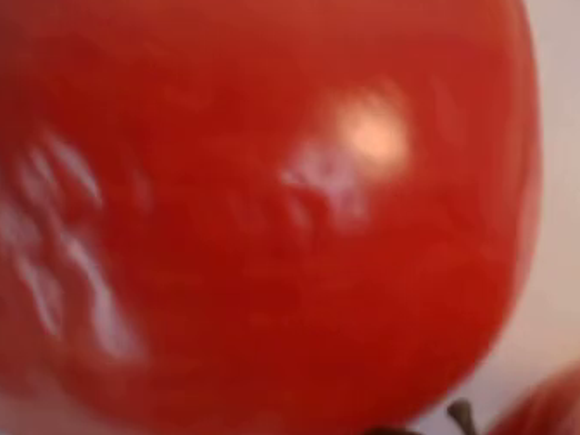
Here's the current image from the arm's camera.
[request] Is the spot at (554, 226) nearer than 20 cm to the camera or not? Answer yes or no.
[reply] yes
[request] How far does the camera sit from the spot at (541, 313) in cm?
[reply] 16.9
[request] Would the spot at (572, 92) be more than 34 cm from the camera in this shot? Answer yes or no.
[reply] no
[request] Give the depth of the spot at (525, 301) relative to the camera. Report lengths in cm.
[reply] 17.0
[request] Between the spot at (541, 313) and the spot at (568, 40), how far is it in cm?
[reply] 4.5
